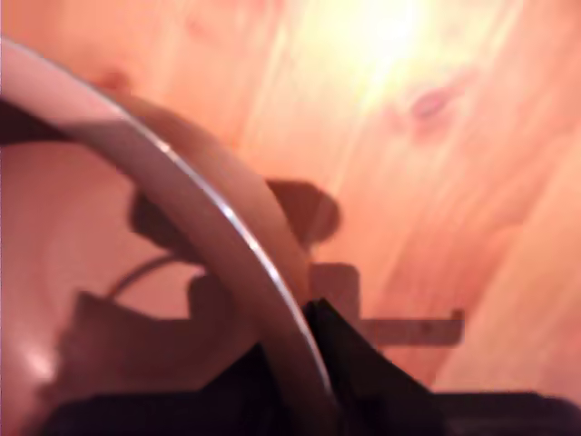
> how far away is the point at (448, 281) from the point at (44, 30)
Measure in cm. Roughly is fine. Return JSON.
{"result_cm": 23}
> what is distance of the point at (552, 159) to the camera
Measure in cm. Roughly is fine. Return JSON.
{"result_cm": 19}
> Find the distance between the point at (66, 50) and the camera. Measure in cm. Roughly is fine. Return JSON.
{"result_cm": 19}
